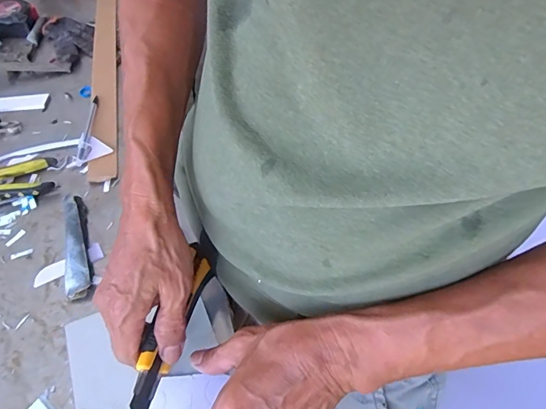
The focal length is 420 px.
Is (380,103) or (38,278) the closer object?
(380,103)

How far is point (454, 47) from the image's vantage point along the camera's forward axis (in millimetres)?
180

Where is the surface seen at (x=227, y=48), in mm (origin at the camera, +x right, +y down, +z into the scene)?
(-30, -103, 272)

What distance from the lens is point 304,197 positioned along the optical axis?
0.239 metres

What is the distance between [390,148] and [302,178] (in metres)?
0.051

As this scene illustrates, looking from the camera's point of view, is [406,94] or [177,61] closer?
[406,94]

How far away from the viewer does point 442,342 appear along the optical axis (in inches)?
10.73

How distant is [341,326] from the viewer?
11.36 inches

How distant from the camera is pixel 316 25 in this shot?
7.77 inches

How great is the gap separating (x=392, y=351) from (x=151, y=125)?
243 mm

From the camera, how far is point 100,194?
0.519 meters

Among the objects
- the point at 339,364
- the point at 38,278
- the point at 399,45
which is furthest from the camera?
the point at 38,278

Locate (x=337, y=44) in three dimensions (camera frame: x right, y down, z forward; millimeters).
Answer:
(30, -76, 200)

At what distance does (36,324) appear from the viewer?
0.413 meters

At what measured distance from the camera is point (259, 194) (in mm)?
257

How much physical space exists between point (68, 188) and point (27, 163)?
75mm

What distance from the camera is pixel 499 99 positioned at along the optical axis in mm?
183

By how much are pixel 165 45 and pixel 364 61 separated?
0.684 feet

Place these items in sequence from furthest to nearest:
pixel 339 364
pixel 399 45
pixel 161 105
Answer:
pixel 161 105 > pixel 339 364 > pixel 399 45

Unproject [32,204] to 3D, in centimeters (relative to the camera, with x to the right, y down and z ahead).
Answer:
(-30.5, 0.0, 50.8)

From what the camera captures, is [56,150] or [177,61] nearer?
[177,61]

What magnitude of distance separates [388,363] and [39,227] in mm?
424

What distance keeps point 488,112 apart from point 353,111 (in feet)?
0.197
